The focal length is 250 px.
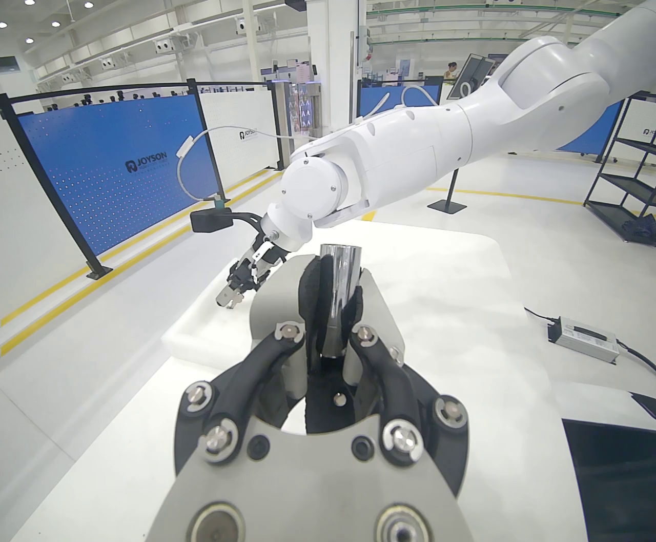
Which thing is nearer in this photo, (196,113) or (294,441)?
(294,441)

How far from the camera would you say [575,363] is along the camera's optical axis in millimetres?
1010

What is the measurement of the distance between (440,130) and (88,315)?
1.96 metres

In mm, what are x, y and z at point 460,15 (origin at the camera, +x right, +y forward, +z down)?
(2693, 4015, -4758)

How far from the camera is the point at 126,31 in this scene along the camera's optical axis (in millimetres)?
4303

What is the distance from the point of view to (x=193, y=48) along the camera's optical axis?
464.3 centimetres

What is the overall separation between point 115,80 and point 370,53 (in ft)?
17.37

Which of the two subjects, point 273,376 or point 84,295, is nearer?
point 273,376

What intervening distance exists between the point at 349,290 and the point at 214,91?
3.18m

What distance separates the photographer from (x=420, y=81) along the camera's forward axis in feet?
13.64

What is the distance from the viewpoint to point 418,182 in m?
0.31

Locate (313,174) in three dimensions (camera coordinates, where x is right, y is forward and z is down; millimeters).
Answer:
(0, 287, -118)

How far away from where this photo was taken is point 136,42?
4469 mm

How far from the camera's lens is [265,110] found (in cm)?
327.3

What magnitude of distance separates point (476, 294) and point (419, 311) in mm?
140

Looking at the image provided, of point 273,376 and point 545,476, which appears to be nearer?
point 273,376

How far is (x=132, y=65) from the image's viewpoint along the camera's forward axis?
4639mm
